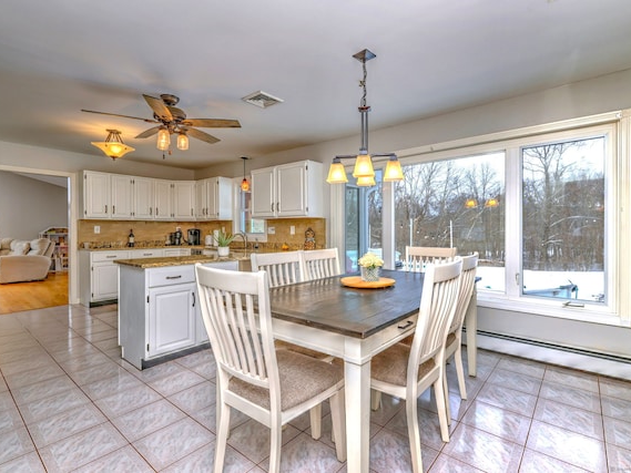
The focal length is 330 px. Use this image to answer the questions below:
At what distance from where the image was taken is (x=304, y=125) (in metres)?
3.77

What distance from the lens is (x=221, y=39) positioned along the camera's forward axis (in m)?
2.07

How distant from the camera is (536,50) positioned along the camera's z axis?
87.3 inches

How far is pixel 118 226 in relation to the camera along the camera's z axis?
18.3 ft

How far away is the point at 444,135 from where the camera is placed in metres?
3.41

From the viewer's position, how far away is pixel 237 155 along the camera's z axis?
5259mm

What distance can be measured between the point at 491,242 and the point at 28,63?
4.12 metres

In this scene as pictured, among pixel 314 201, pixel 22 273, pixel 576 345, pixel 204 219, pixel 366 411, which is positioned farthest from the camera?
pixel 22 273

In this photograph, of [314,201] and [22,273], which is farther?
[22,273]

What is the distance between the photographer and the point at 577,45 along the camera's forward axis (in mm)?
2165

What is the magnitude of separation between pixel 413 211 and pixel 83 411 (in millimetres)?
3402

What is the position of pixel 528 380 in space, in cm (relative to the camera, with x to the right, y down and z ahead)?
(164, 111, 252)

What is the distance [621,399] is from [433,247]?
5.65ft

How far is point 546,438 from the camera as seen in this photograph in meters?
1.82

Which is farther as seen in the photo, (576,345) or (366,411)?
(576,345)

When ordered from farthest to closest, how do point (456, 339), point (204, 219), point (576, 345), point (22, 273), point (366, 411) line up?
point (22, 273) > point (204, 219) > point (576, 345) > point (456, 339) > point (366, 411)

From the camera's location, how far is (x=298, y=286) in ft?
7.13

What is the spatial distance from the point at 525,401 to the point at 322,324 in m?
1.81

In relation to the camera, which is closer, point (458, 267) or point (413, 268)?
point (458, 267)

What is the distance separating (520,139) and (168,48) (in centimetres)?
298

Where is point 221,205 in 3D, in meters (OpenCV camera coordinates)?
(-1.60, -0.53, 5.53)

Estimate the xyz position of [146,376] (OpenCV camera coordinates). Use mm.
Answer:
(-1347, 1117, 2601)

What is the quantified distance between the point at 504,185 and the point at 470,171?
0.36m
